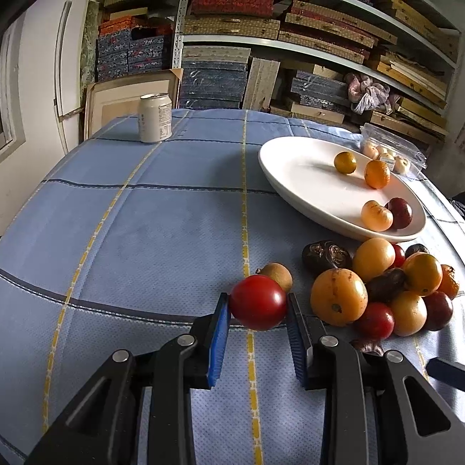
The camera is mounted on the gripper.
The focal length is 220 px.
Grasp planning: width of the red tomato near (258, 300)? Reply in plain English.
In reality, the red tomato near (258, 300) is 31 millimeters wide.
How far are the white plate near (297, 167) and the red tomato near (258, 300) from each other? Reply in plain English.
The straight-line distance between the white plate near (297, 167) and the red tomato near (258, 300) is 267 millimeters.
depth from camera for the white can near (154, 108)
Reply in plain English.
The estimated depth of the white can near (154, 108) from the camera is 292 millimeters.
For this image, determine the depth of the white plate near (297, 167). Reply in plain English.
The distance from the camera to the white plate near (297, 167) is 323 millimeters.
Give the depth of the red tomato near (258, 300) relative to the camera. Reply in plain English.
The z-distance from the camera to the red tomato near (258, 300) is 108 millimeters.
